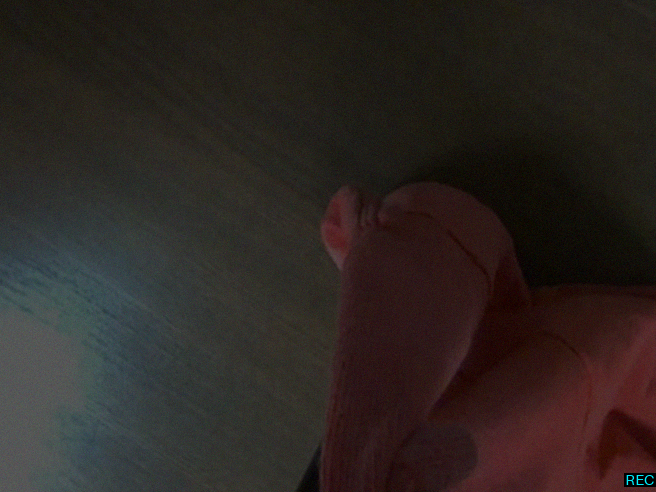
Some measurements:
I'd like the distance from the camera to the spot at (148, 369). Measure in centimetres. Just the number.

39.2

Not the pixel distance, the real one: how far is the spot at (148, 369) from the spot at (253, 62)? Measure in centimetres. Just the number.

19.2

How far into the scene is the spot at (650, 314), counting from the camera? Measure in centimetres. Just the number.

29.8

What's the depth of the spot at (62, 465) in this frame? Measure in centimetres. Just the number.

41.4

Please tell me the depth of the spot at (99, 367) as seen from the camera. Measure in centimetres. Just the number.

40.1

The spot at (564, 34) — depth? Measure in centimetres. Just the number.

31.6

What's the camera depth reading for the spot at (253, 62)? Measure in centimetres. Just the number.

35.9

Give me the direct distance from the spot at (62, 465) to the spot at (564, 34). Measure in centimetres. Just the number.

39.2

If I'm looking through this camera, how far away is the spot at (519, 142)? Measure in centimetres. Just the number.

32.6

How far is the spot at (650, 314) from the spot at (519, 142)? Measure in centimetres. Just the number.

10.8

